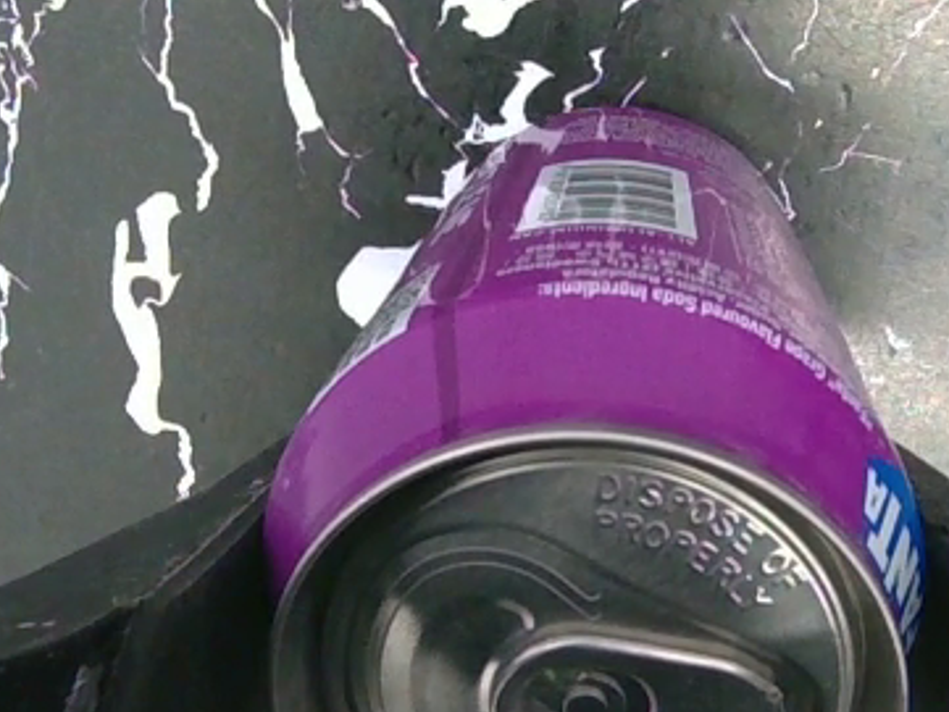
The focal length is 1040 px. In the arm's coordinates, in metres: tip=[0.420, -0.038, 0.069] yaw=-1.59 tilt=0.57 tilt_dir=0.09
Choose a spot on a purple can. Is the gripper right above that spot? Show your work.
Purple can: at (592, 526)
Spot straight below the gripper: (599, 440)
Gap right in the image ≈ 0.006 m
Gap up in the image ≈ 0.021 m (measured parallel to the ground, though from here the point appears below the landing spot)
Image right, in the arm's axes = (cos(yaw), sin(yaw)) = (cos(-1.59), sin(-1.59)) = (-0.019, -1.000)
Image up, in the arm's axes = (-sin(yaw), cos(yaw)) = (1.000, -0.019)
Move = gap right × image right + gap up × image up = 0.006 × (-0.019, -1.000) + 0.021 × (1.000, -0.019) = (0.021, -0.006) m
Goal = tip + move = (0.420, -0.038) + (0.021, -0.006) = (0.441, -0.044) m
Length of the move = √(0.021² + (-0.006)²) = 0.022 m
Lined up (within 0.02 m)? 0.022 ≥ 0.02, so no
